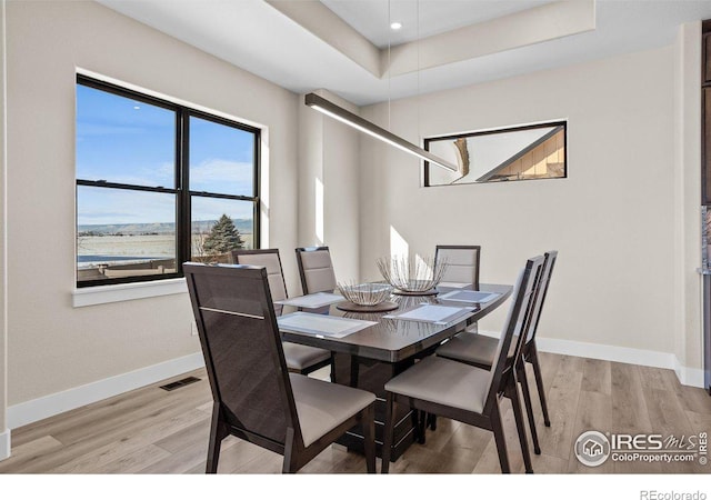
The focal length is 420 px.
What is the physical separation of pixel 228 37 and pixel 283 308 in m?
2.26

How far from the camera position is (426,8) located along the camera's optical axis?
3426mm

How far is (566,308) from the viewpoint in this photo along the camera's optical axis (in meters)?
3.96

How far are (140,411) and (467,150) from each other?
381 centimetres

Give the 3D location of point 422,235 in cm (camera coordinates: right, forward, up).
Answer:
(76, 472, 17)

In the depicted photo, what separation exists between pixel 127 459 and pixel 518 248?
11.9 ft

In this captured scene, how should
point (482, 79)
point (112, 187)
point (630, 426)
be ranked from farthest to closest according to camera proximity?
1. point (482, 79)
2. point (112, 187)
3. point (630, 426)

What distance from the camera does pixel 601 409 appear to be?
266 centimetres

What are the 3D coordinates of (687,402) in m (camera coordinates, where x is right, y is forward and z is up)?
(2.19, 2.77, -1.01)

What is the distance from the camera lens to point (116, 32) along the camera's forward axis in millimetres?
2900

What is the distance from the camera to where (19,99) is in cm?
244

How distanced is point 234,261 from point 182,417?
39.1 inches

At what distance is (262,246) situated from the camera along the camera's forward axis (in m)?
4.23

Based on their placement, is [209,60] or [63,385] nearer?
[63,385]

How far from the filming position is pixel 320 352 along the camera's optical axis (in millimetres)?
2443

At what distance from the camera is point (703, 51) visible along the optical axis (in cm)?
308

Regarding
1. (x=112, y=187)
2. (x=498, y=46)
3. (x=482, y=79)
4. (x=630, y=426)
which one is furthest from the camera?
(x=482, y=79)

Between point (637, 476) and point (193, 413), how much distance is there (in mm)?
2370

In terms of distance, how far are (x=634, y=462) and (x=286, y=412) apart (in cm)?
180

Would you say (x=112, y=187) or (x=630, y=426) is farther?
(x=112, y=187)

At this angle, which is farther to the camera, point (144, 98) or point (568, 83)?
point (568, 83)

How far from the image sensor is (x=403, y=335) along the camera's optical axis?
1.67 meters

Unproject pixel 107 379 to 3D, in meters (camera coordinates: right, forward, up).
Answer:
(-1.70, 2.87, -0.89)
